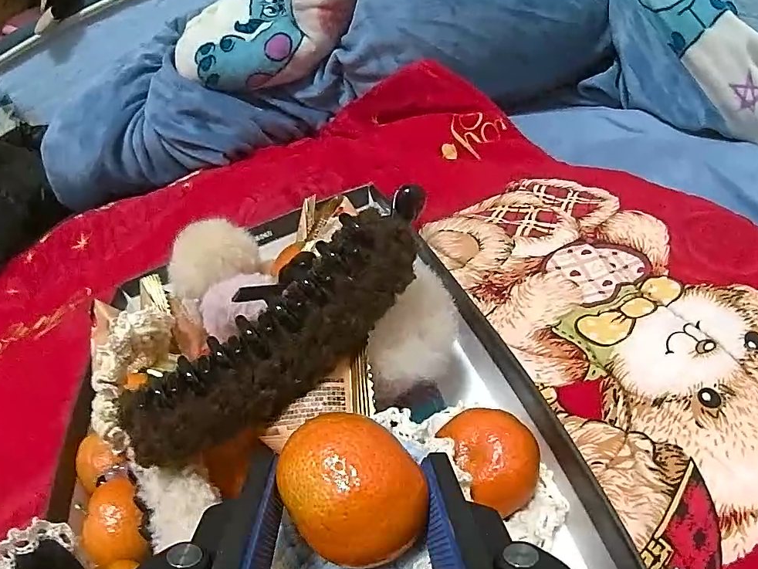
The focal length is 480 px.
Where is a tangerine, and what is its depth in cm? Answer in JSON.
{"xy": [350, 488], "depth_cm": 9.8}
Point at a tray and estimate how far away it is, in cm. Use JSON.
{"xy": [512, 360], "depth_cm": 17.1}
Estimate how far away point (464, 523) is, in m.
0.089
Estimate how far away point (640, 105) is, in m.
0.417
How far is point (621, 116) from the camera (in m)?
0.417
